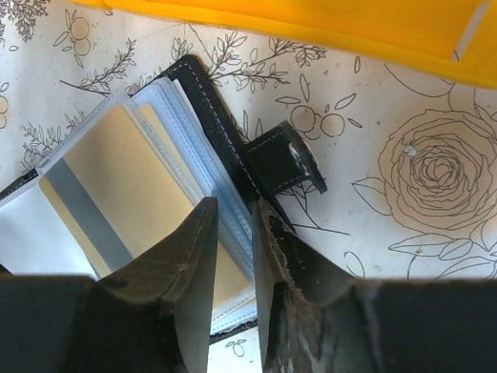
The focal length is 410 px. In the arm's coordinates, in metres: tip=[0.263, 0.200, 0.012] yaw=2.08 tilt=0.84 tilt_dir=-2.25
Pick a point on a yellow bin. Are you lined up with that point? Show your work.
Yellow bin: at (450, 0)
Spot straight below the gripper: (240, 206)
Offset right in the picture: about 0.065 m
Offset up in the picture: about 0.059 m
Picture right, in the arm's axes = (cos(yaw), sin(yaw)) = (cos(2.08), sin(2.08)) = (-0.487, 0.873)
Picture up, in the arm's axes = (-sin(yaw), cos(yaw)) = (-0.873, -0.487)
Move = offset right * picture right + offset up * picture up = 0.065 * (-0.487, 0.873) + 0.059 * (-0.873, -0.487) = (-0.083, 0.028) m
New position = tip + move = (0.263, 0.200) + (-0.083, 0.028) = (0.180, 0.228) m
Length of the move = sqrt((-0.083)^2 + 0.028^2) = 0.088 m
Lined up (within 0.02 m)? 0.088 >= 0.02, so no
